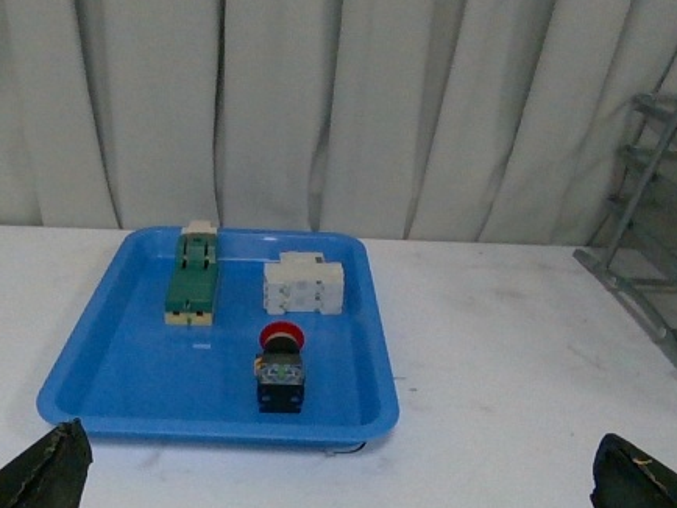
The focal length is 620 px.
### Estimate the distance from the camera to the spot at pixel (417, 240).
Roughly 78.8 centimeters

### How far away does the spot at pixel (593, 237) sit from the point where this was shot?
Roughly 79.6 centimeters

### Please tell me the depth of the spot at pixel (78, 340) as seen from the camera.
Roughly 48.6 centimeters

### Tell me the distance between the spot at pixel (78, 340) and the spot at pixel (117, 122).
Roughly 28.2 centimeters

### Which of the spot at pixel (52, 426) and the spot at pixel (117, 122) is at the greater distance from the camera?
The spot at pixel (117, 122)

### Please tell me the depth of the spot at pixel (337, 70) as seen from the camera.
Roughly 65.7 centimeters

